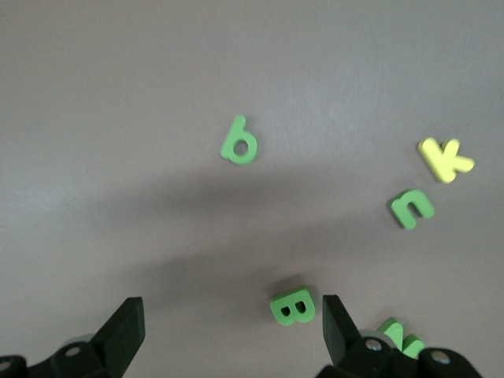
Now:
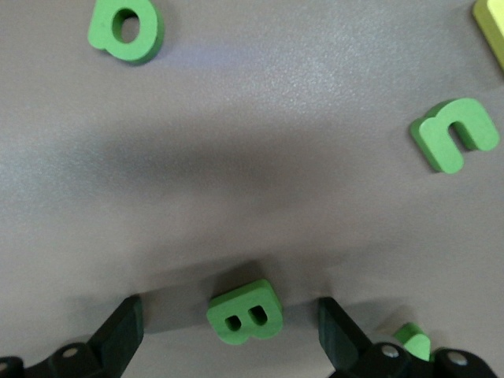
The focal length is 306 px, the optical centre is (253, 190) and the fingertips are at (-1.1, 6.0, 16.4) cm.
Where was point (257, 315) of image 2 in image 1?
[300, 307]
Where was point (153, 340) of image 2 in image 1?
[234, 320]
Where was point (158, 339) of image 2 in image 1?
[238, 320]
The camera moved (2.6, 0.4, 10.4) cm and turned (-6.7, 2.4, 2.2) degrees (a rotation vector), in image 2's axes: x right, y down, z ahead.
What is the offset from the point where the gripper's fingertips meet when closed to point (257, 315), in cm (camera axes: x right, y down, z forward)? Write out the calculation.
Match in image 1: (300, 307)
Lens distortion: small
Without the rotation = (300, 307) rotated by (6.7, -2.4, -2.2) degrees = (289, 265)
Disparity in y = 265 − 315 = -50 px
Pixels from centre = 265 − 190 = 75 px
Depth = (focal length × move down − pixels from centre × move ahead) ÷ disparity = (306 × 0.4 − 75 × 10.4) ÷ (-50) = (122.4 − 780) ÷ (-50) = -657.6 ÷ (-50) = 13.2 cm
Right of the camera = (x − centre x) × depth ÷ focal length = (257 − 253) × 13.2 ÷ 306 = 0.2 cm
Down from the camera = (y − centre y) × depth ÷ focal length = (315 − 190) × 13.2 ÷ 306 = 5.4 cm
From the fingertips = (right, down, depth) − fingertips = (0.2, 5.4, 13.2) − (-1.1, 6.0, 16.4) = (1.3, -0.6, -3.2) cm
Between the fingers? maybe
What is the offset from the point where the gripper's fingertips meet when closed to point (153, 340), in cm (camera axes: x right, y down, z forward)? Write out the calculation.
Match in image 1: (234, 320)
Lens distortion: small
Without the rotation = (234, 320) rotated by (6.7, -2.4, -2.2) degrees = (226, 281)
Disparity in x = 226 − 153 = 73 px
Pixels from centre = 226 − 253 = -27 px
Depth = (focal length × move right − pixels from centre × move ahead) ÷ disparity = (306 × 2.6 − (-27) × 10.4) ÷ 73 = (795.6 − (-280.8)) ÷ 73 = 1076.4 ÷ 73 = 14.7 cm
Right of the camera ≈ -4.9 cm
Down from the camera ≈ 7.3 cm
From the fingertips = (right, down, depth) − fingertips = (-4.9, 7.3, 14.7) − (-1.1, 6.0, 16.4) = (-3.8, 1.3, -1.7) cm
Between the fingers? maybe
